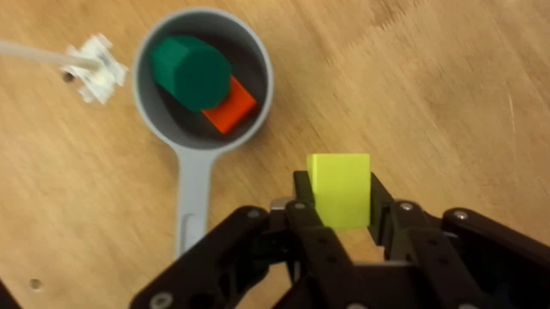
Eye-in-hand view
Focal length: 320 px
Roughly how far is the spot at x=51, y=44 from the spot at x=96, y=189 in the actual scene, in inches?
4.8 inches

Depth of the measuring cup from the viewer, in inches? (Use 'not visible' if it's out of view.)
7.5 inches

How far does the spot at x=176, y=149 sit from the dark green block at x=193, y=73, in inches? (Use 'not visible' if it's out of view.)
1.9 inches

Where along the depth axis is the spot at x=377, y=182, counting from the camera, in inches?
6.0 inches

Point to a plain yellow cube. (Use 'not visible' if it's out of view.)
x=341, y=191

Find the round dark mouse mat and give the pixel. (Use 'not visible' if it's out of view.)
not visible

